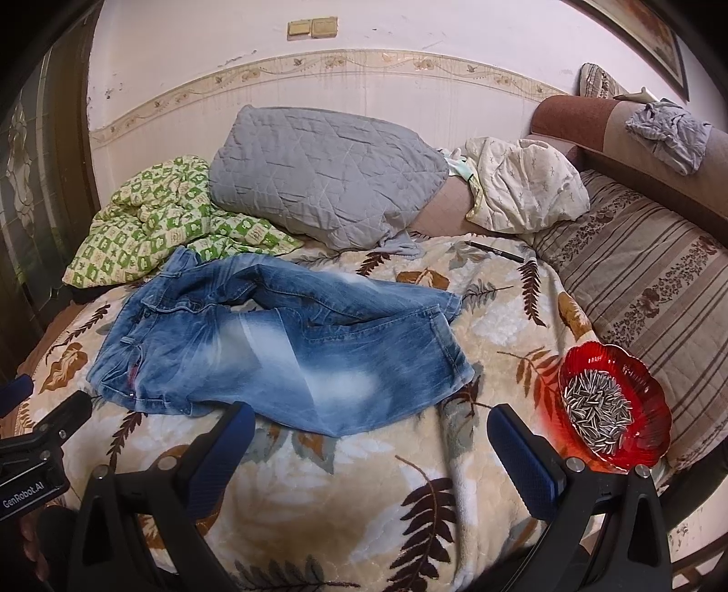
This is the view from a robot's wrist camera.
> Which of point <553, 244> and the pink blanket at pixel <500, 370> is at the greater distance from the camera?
not in view
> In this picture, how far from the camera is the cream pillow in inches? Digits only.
24.0
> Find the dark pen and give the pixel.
<495, 252>
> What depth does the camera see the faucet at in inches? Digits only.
no faucet in this image
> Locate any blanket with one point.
<346, 501>
